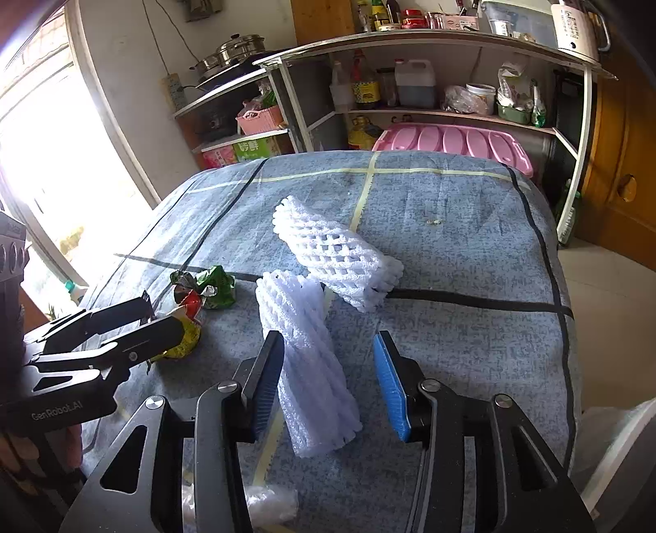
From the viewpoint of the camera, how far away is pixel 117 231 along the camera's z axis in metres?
1.153

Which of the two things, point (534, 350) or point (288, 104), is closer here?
point (534, 350)

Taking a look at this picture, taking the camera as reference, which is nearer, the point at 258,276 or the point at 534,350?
the point at 534,350

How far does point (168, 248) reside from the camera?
0.270 meters

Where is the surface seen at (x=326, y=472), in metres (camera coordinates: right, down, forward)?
(0.000, 0.094, 0.093)

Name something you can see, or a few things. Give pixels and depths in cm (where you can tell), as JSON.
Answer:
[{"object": "pink plastic lid", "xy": [451, 144], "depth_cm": 68.1}, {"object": "small crumpled clear plastic bag", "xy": [271, 502]}, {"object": "white bin", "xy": [615, 443]}]

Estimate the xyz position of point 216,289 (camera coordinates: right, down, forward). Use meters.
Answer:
(-0.081, 0.010, 0.175)

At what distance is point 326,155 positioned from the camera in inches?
12.13

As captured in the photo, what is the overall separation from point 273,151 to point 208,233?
0.958 metres

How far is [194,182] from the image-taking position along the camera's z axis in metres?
0.400

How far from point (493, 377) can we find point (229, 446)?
0.121 m

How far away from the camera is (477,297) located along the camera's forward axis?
0.134 meters

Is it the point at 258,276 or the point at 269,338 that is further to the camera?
the point at 258,276

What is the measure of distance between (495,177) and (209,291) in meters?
0.283

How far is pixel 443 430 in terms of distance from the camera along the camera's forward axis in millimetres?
54

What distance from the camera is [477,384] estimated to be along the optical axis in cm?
10.2

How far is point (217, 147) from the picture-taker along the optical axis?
1.066 metres

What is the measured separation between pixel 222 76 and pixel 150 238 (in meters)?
0.879
